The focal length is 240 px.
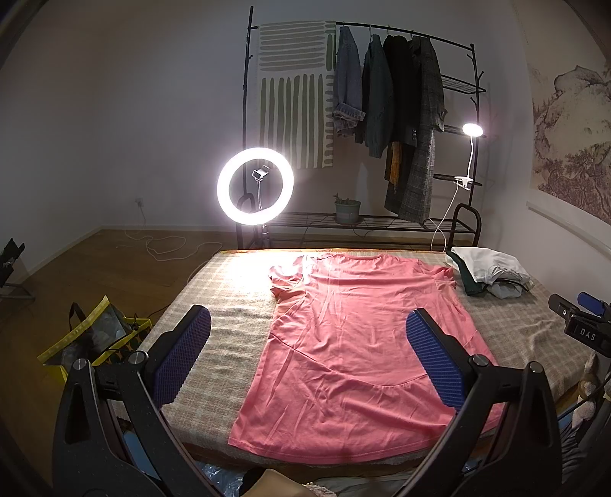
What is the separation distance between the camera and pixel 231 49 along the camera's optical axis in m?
1.27

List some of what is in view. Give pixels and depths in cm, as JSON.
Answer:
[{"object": "bed", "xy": [229, 306], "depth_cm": 52.8}, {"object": "pink shirt", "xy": [355, 344], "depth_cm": 40.5}]

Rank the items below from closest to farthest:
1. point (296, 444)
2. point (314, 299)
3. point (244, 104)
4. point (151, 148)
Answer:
point (296, 444), point (314, 299), point (244, 104), point (151, 148)

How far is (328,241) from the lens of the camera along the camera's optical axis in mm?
1606

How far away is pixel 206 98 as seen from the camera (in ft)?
4.71

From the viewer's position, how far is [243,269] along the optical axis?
0.69 metres

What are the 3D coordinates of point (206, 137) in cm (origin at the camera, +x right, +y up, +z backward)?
(-76.2, 81.2, -156.3)

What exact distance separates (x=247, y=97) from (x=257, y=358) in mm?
1285

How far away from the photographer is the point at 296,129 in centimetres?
114.8

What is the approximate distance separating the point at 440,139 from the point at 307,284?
1562 mm

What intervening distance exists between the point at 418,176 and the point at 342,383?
99.4 cm

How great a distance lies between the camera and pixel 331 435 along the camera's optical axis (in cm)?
24.1

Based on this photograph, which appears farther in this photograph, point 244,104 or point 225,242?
point 225,242

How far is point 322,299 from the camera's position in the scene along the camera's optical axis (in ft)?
1.76

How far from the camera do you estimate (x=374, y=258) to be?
2.350ft

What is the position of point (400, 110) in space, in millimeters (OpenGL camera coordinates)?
(437, 614, -904)

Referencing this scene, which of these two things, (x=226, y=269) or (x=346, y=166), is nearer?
(x=226, y=269)

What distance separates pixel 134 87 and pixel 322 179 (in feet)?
6.66
